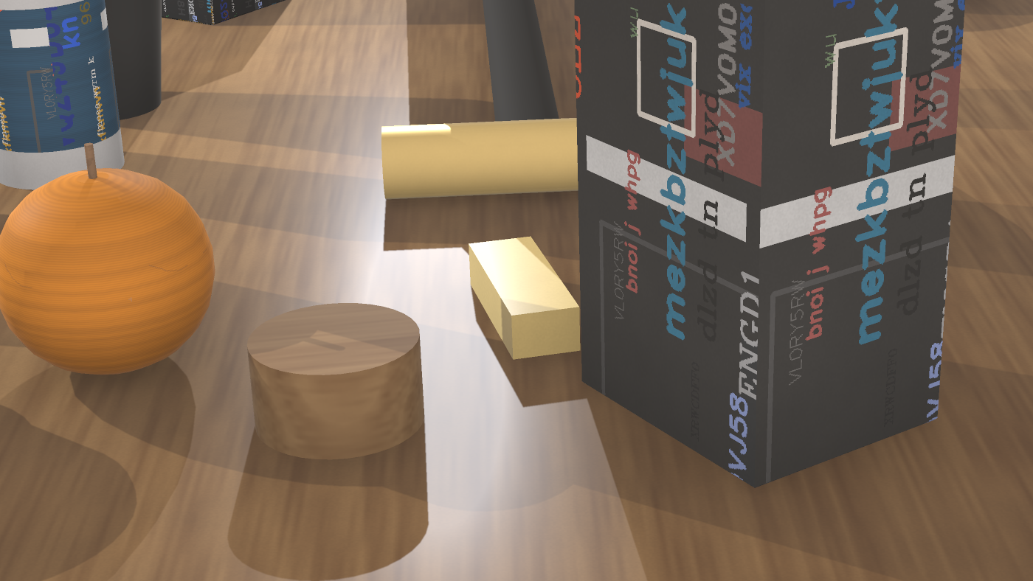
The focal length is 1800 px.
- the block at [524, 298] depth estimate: 54.1 cm.
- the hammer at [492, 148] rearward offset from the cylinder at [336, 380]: 17.9 cm.
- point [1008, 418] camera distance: 49.1 cm.
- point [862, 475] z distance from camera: 46.5 cm.
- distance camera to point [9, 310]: 51.3 cm.
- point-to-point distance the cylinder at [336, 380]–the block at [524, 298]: 8.7 cm.
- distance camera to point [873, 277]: 45.8 cm.
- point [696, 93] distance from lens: 44.0 cm.
